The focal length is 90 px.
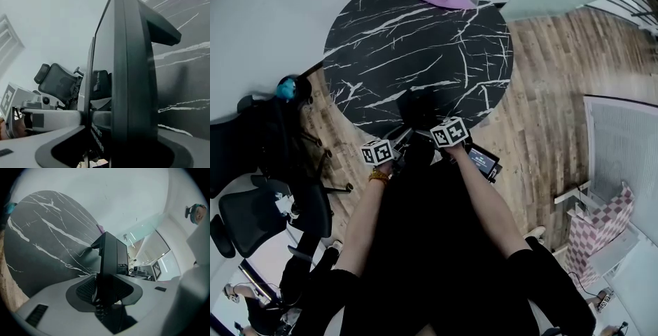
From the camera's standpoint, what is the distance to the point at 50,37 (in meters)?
0.953

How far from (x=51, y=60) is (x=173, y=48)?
5.517ft

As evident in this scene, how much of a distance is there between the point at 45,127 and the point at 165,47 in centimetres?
23.7

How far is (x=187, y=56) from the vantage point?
10.4cm

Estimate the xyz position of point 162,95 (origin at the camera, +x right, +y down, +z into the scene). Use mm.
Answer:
(81, 17, 113)

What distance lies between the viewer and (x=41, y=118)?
0.098 m

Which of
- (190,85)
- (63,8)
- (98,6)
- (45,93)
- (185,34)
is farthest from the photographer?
(45,93)

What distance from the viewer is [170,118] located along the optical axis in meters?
0.090

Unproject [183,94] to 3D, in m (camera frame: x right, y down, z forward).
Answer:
(0.099, 0.013, 0.090)

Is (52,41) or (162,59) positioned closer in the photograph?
(162,59)

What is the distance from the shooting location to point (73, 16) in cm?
66.9

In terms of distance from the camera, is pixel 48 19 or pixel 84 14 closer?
pixel 84 14

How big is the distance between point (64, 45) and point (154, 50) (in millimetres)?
1113

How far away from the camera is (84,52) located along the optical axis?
1.026 meters

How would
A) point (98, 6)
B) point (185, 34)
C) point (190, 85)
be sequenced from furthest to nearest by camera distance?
point (98, 6)
point (185, 34)
point (190, 85)

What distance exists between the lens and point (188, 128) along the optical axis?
2.69 inches

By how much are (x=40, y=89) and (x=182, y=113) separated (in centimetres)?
163.1

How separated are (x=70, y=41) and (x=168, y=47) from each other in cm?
102.0

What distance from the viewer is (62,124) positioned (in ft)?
0.330

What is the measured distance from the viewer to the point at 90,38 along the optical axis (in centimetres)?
83.3

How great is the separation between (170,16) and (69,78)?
56.25 inches

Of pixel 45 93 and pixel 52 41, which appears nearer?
pixel 52 41

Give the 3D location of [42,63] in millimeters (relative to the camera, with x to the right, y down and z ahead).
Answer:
(-1128, -368, 1419)
